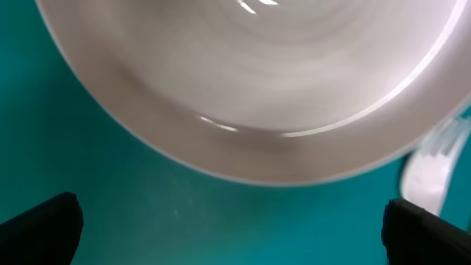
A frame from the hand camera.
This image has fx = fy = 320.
[request] Considering the white plate at (278, 43) and the smooth teal plastic tray at (22, 142), which is farther from the gripper's fingertip position?
A. the smooth teal plastic tray
B. the white plate
[reply] A
[request] Relative to the white plate at (278, 43), how far left/right, up/down and forward/back is the white plastic fork at (426, 174), using the camera's directions?
A. right by 7.7 cm, down by 6.1 cm, forward by 2.3 cm
B. left by 7.7 cm, down by 6.1 cm, forward by 2.3 cm
C. right by 7.7 cm, up by 6.1 cm, forward by 2.3 cm
D. left by 7.7 cm, up by 6.1 cm, forward by 2.3 cm
[reply] A
